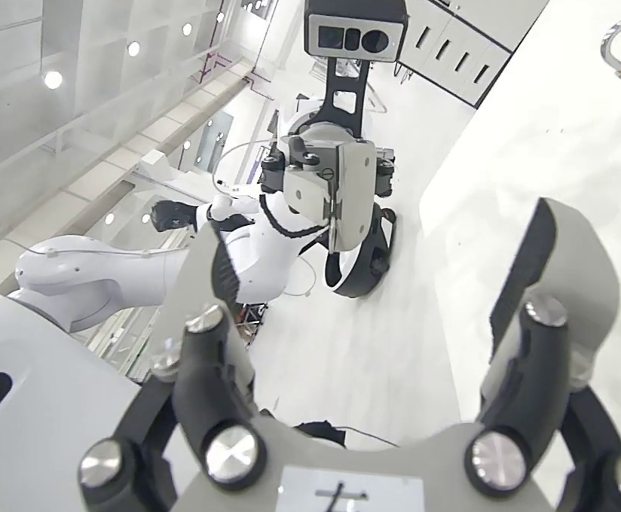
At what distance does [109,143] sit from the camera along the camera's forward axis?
16.668ft

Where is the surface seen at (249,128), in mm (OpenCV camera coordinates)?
(-1009, -2181, 6008)

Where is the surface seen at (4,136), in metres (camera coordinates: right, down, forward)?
(-3.080, -1.187, 3.606)

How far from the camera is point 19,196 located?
418.1 centimetres

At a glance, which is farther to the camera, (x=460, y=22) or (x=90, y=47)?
(x=90, y=47)

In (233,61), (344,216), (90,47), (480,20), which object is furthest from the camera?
(233,61)

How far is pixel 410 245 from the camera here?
2295 millimetres

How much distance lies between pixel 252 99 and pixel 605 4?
6.213m

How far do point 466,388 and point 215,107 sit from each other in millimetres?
6336

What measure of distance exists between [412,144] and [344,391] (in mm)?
1979

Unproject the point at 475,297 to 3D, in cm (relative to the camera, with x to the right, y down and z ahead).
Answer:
(18.8, 4.7, 39.2)

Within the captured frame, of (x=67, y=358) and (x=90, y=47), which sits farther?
(x=90, y=47)

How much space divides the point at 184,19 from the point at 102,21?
4.941 ft

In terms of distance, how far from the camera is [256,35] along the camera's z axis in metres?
5.604

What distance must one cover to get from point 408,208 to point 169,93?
482.7 centimetres

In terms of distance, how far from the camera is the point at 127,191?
17.764 ft

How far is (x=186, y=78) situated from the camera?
5.739 metres

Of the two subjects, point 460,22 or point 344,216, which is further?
point 460,22

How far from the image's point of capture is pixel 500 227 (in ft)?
1.264

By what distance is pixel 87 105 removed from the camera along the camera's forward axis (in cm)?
437.6

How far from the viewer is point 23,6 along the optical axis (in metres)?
2.966

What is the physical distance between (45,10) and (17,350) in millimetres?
4342

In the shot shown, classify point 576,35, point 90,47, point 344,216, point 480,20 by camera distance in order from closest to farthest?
1. point 344,216
2. point 576,35
3. point 480,20
4. point 90,47
